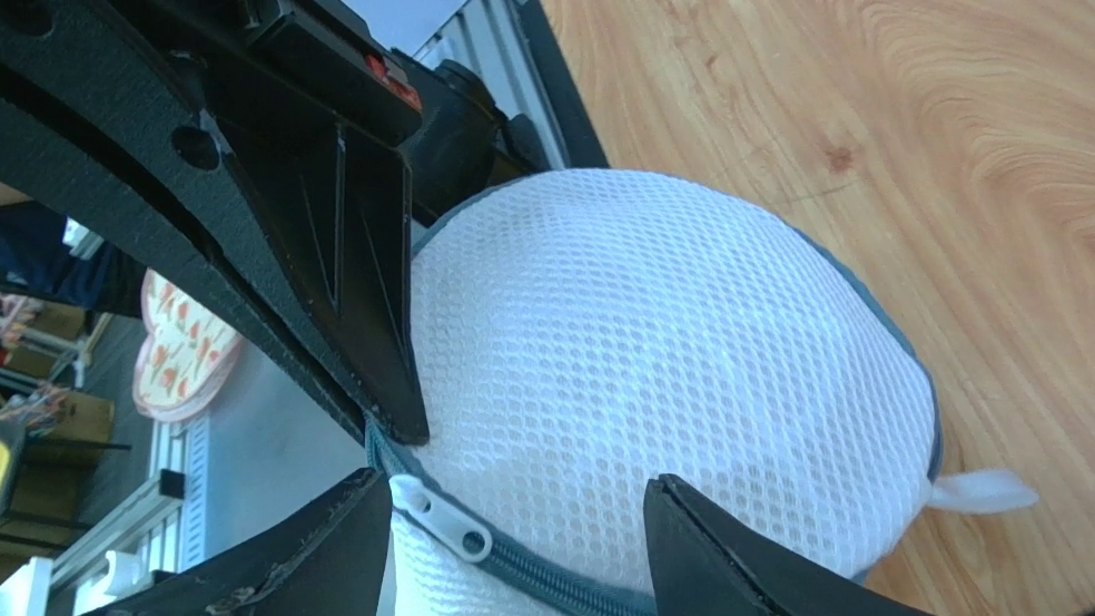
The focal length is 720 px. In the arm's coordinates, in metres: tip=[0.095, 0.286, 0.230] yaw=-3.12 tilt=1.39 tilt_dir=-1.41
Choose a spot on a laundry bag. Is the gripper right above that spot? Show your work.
Laundry bag: at (651, 341)
Spot straight below the gripper: (567, 504)
Error right in the image ≈ 0.020 m
Error up in the image ≈ 0.041 m
Image right, in the arm's axes = (cos(yaw), sin(yaw)) = (cos(-3.12), sin(-3.12)) = (-1.000, -0.022)
Image up, in the arm's axes = (-sin(yaw), cos(yaw)) = (0.022, -1.000)
Move = error right · image right + error up · image up = 0.020 · (-1.000, -0.022) + 0.041 · (0.022, -1.000) = (-0.019, -0.041) m
Goal = tip + move = (0.095, 0.286) + (-0.019, -0.041) = (0.076, 0.245) m
Length of the move = √((-0.019)² + (-0.041)²) = 0.045 m
Lined up (within 0.02 m)? 0.045 ≥ 0.02, so no
